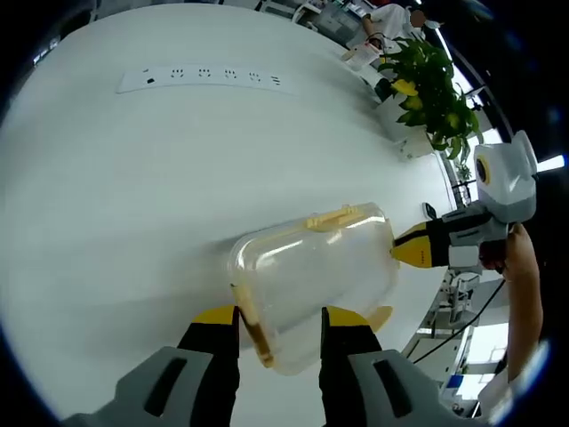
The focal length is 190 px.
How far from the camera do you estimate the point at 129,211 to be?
13.3 centimetres

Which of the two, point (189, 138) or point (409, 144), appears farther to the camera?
point (409, 144)

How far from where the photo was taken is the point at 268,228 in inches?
7.93

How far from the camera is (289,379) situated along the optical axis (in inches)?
6.54

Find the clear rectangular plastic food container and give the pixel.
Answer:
(311, 276)

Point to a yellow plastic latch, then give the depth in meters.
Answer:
(252, 321), 0.102 meters

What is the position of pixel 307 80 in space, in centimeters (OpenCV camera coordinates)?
(5.5, -29.7, 31.7)

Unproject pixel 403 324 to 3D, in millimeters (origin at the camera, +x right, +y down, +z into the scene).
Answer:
(266, 226, 300)

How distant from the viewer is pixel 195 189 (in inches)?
6.70

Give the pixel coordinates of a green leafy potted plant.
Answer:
(431, 84)

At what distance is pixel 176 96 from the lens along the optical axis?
0.573 feet

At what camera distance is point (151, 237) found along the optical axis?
14.0cm

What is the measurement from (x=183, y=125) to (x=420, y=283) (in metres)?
0.575

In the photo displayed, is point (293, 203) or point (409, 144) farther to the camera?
point (409, 144)

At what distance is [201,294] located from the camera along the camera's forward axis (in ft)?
0.497

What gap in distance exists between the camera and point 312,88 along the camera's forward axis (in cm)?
31.5

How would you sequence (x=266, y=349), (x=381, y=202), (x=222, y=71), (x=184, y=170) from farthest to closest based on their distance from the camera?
(x=381, y=202) → (x=222, y=71) → (x=184, y=170) → (x=266, y=349)

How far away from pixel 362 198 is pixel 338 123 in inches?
6.19

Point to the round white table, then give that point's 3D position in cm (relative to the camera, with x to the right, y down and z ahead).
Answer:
(133, 178), at (-14.5, -4.1, 13.9)

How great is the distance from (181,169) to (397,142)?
21.03 inches

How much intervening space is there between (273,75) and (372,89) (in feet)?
1.710
